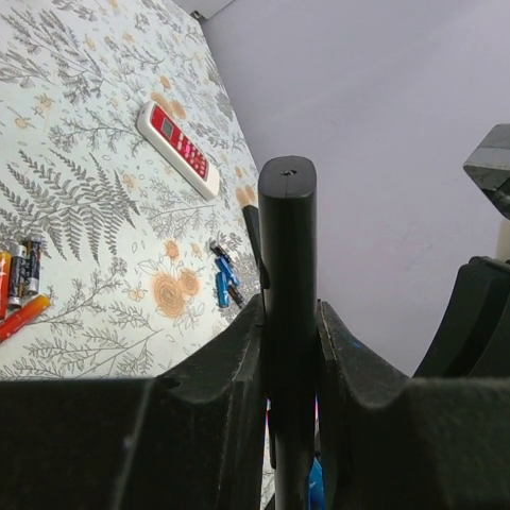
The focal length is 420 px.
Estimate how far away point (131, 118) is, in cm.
45.6
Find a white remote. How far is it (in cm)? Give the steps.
Pixel: (157, 126)
Edges: (141, 109), (217, 192)
Apparent size = sqrt((217 - 141)**2 + (192 - 109)**2) = 113 px
Actual size ~ 13.3 cm
Depth = focal length * actual size / apparent size = 420 * 13.3 / 113 = 49.4 cm
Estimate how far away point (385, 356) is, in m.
0.774
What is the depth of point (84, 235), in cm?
33.6
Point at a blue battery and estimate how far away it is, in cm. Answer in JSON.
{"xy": [221, 281], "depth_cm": 49.3}
